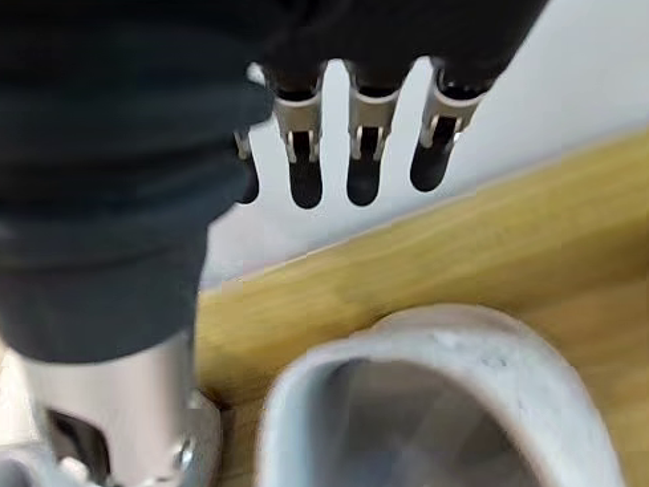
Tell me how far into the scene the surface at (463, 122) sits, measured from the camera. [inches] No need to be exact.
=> 5 in
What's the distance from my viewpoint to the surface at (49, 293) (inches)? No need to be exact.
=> 2 in
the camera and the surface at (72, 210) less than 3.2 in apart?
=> Yes
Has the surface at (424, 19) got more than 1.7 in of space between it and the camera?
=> Yes
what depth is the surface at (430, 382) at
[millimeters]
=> 160 mm
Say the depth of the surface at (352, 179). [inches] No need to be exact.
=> 7 in
